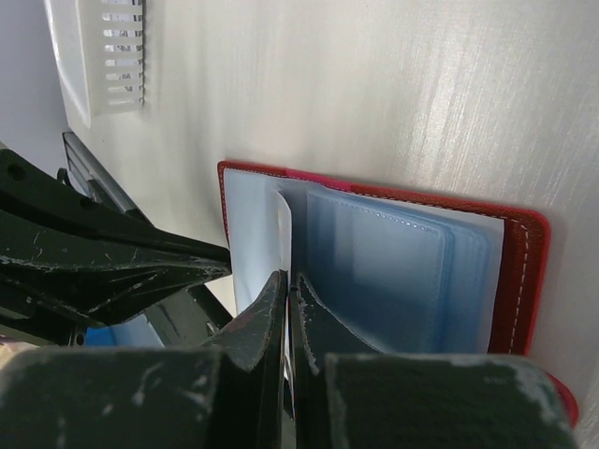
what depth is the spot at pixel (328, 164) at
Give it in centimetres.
About 13.5 cm.
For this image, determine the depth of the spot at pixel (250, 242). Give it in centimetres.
Somewhere near 17.8 cm.
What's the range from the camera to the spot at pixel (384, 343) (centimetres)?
It's 12.7 cm away.
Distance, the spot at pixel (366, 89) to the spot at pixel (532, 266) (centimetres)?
Estimated: 6.8 cm.
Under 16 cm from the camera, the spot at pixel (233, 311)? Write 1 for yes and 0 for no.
0
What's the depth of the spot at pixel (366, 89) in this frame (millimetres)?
Roughly 114 mm.
